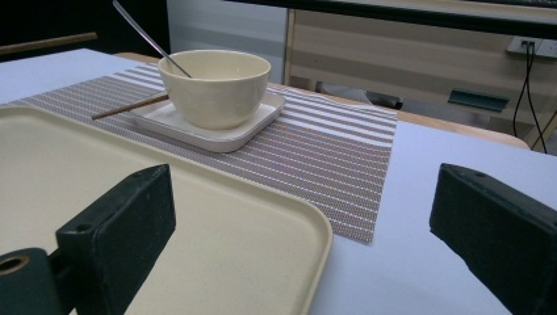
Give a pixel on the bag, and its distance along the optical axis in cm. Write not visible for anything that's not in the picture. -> not visible
So how far away from us is the cream bowl in this picture? Write not visible for anything that's not in the picture. -> Around 26.6 centimetres.
Give a pixel on a metal spoon, and its distance along the optical axis in cm. Write not visible for anything that's not in the picture. -> 146,37, 30.9 centimetres
